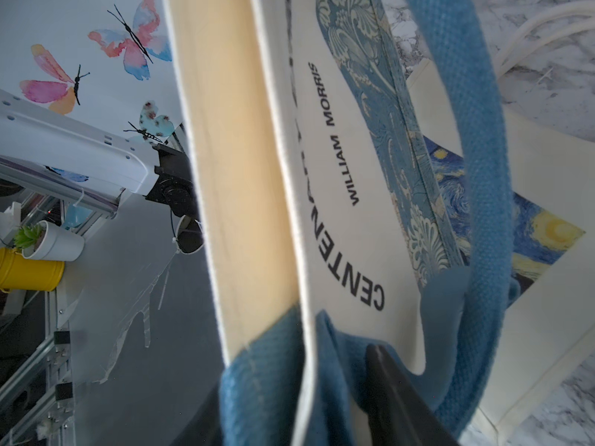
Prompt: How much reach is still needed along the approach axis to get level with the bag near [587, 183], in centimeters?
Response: 22.0 centimetres

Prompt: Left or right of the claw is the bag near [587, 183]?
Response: right

